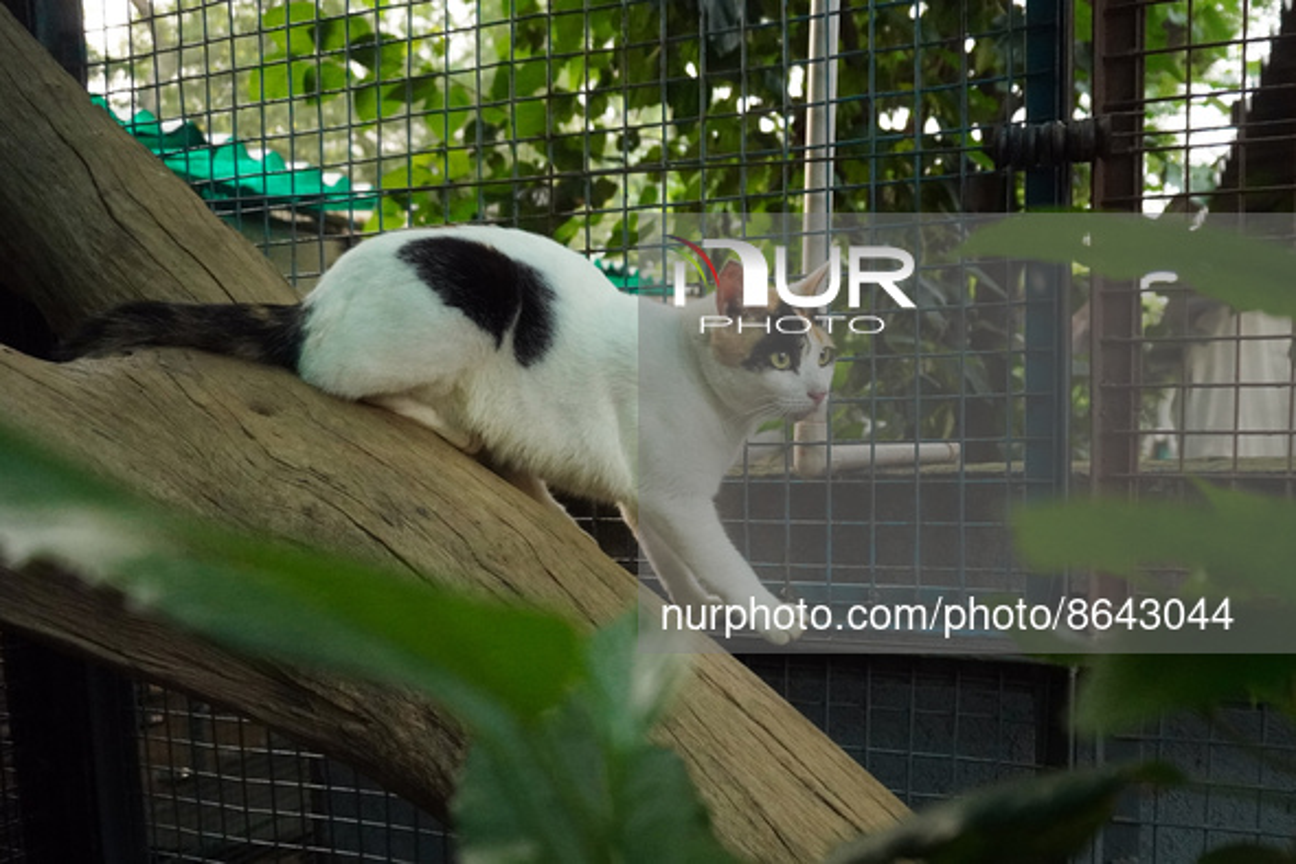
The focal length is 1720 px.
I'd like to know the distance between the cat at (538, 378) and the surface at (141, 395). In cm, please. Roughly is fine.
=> 32
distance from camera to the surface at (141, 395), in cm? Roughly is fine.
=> 118
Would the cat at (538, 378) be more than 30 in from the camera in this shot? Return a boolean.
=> true
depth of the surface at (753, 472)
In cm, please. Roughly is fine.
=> 160
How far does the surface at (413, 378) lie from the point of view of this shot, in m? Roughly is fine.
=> 1.30
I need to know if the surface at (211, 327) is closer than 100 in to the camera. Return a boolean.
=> true
